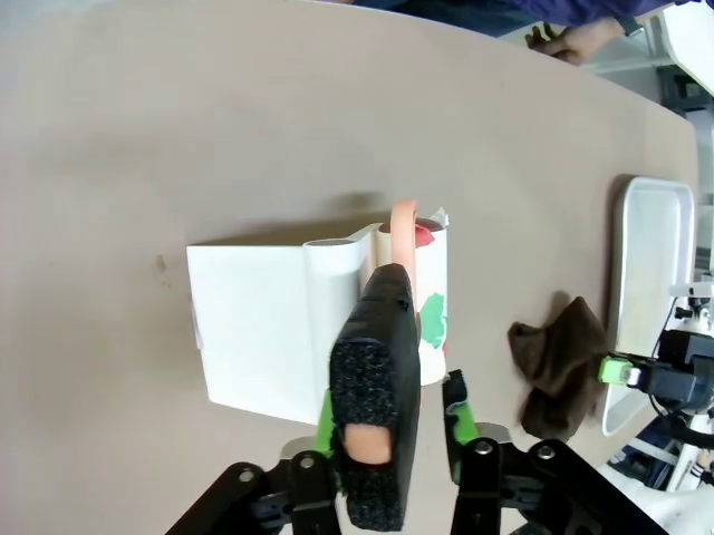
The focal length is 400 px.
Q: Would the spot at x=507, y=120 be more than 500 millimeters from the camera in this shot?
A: no
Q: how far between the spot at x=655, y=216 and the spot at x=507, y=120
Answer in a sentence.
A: As the crow flies, the spot at x=655, y=216 to the spot at x=507, y=120 is 366 millimeters.
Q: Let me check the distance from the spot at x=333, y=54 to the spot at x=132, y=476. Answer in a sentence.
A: Measured in 3D, the distance from the spot at x=333, y=54 to the spot at x=132, y=476 is 324 millimeters.
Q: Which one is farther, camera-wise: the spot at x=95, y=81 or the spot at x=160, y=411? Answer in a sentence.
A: Between the spot at x=95, y=81 and the spot at x=160, y=411, the one lying at greater depth is the spot at x=160, y=411.
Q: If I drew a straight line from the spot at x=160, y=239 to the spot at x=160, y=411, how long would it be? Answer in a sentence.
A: The estimated distance from the spot at x=160, y=411 to the spot at x=160, y=239 is 113 millimeters.
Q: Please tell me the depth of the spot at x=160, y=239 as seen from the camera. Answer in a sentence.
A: From the look of it, the spot at x=160, y=239 is 219 millimeters from the camera.
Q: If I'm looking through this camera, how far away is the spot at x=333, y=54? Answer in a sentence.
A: Seen from the camera, the spot at x=333, y=54 lies at a depth of 245 millimeters.
